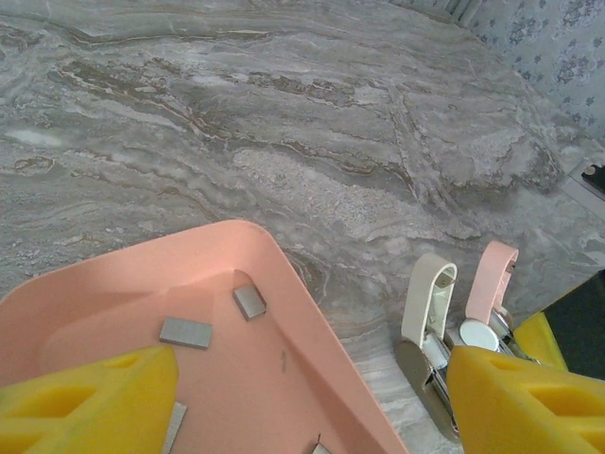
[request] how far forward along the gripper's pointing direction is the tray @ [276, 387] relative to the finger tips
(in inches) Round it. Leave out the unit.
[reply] 3
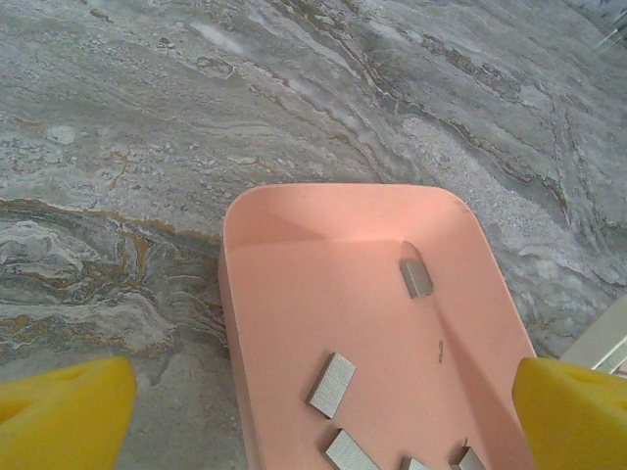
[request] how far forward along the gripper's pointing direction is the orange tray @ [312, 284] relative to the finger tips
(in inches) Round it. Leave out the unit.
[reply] 4
